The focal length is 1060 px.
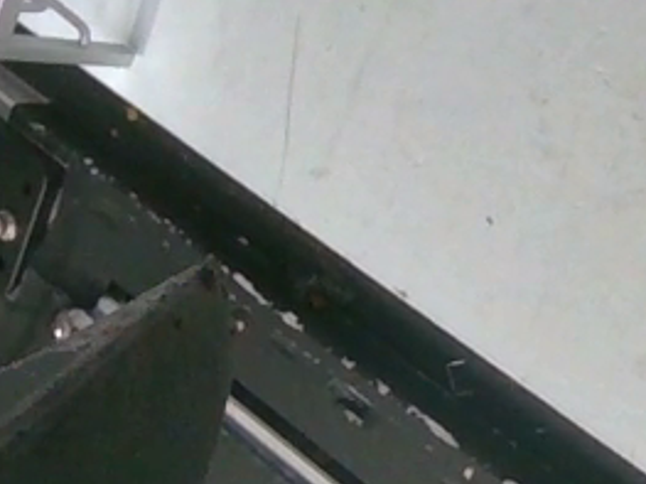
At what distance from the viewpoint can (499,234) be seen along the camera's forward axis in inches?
15.03

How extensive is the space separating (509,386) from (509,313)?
33 millimetres

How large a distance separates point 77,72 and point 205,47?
93 mm

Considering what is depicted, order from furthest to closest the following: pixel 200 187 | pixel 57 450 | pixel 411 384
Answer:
pixel 200 187
pixel 411 384
pixel 57 450

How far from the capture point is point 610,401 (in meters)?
0.36

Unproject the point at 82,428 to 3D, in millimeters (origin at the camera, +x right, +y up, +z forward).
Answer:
(-22, -17, 108)

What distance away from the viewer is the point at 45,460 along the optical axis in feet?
0.33

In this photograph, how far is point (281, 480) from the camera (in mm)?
452

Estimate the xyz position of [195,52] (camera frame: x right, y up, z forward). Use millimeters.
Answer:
(-51, 79, 454)

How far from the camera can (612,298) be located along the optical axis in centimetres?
36.0

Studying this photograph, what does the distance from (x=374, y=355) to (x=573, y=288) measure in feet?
0.32

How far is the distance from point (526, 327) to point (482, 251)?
0.105 ft

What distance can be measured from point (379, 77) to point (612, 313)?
0.12 metres

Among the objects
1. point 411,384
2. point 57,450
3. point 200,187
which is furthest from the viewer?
point 200,187

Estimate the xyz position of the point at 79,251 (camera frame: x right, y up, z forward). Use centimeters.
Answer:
(-10.5, -0.3, 50.6)

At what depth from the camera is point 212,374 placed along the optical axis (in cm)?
14.8

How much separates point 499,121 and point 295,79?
91 millimetres

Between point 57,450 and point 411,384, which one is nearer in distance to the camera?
point 57,450

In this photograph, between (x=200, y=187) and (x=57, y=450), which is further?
(x=200, y=187)

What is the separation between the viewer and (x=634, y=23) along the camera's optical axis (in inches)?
13.39

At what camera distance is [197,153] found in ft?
1.51

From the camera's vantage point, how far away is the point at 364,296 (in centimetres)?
43.6
